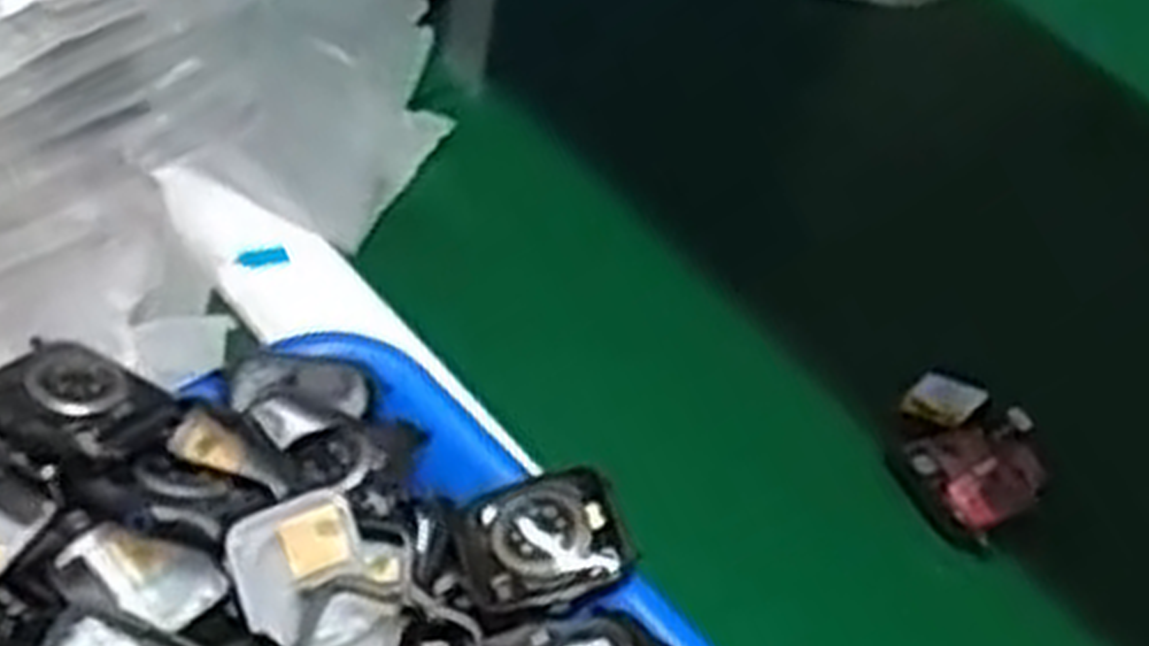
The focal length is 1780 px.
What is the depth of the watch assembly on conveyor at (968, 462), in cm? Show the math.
Opposite edges: (968, 381), (968, 549)
Physical span ~ 4.9 cm
Apparent span = 549 - 381 = 168 px
Depth = focal length * physical span / apparent span = 1780 * 4.9 / 168 = 51.9 cm
